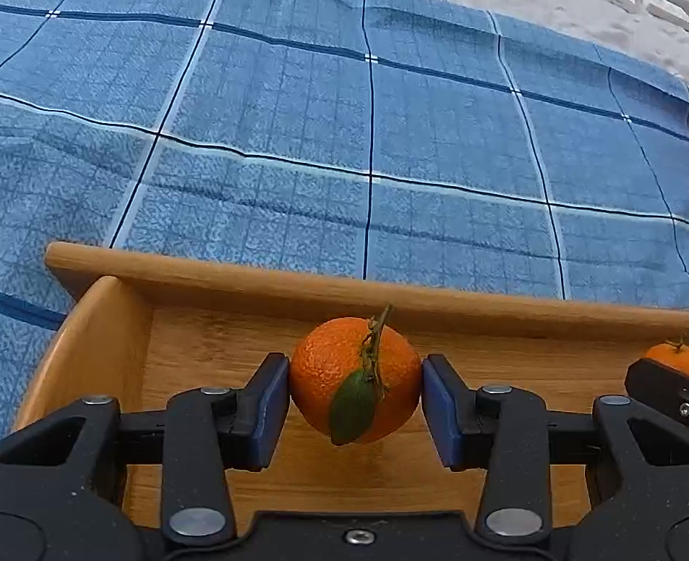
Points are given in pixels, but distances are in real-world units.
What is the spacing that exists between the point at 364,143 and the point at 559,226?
0.393 feet

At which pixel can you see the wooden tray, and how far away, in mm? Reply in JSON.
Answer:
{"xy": [404, 297], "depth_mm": 209}

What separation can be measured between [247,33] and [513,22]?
0.229 meters

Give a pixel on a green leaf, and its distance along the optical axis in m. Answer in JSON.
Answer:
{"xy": [354, 411], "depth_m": 0.132}

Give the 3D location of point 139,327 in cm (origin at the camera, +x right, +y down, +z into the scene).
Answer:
(-7.4, 1.8, 18.5)

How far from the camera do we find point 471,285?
251 millimetres

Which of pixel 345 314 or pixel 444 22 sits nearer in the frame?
pixel 345 314

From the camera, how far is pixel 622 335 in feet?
0.777

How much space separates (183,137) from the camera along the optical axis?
251 millimetres

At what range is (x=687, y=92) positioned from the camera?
0.425 m

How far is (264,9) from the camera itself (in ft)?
1.081

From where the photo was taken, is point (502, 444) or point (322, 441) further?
point (322, 441)

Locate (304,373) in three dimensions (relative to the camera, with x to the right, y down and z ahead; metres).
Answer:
(-0.010, 0.024, 0.137)

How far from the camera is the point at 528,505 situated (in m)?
0.065

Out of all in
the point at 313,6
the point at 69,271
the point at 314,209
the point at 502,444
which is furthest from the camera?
the point at 313,6

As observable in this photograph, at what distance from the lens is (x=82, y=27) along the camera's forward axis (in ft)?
0.920

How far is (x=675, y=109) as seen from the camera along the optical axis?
419 mm

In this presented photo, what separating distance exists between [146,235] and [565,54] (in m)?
0.358

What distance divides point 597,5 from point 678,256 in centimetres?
41.1
